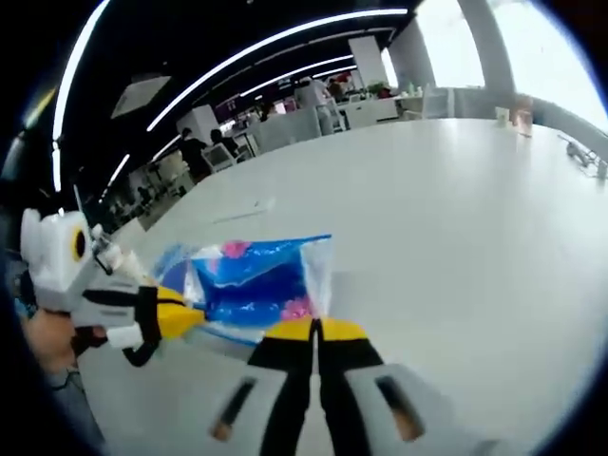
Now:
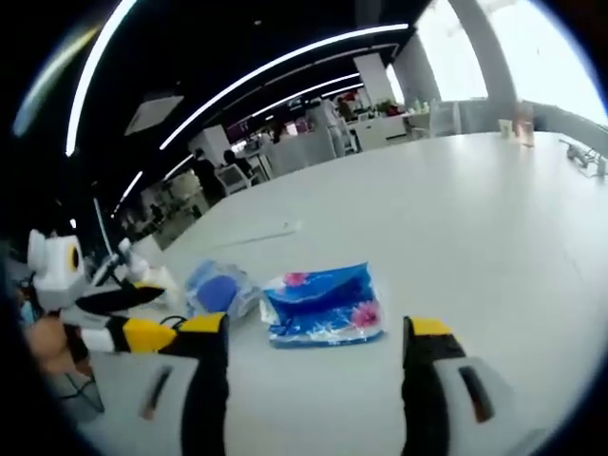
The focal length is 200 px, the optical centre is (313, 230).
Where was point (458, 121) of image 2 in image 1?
[452, 107]
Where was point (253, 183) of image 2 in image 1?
[238, 162]
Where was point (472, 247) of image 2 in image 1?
[462, 238]
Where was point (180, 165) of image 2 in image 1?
[168, 146]
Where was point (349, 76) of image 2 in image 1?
[342, 57]
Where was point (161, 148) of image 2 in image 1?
[148, 130]
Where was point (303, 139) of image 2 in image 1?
[291, 117]
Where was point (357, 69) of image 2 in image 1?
[351, 51]
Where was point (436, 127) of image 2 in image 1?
[429, 112]
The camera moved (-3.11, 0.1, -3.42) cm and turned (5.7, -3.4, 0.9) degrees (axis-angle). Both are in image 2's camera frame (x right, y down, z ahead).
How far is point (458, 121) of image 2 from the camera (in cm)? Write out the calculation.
Same point in image 1: (452, 107)
Lens distortion: too large to triangulate
Depth by eye ≈ 163.9 cm
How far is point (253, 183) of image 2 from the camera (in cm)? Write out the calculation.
Same point in image 1: (238, 162)
Lens distortion: too large to triangulate
Depth by eye ≈ 288.2 cm
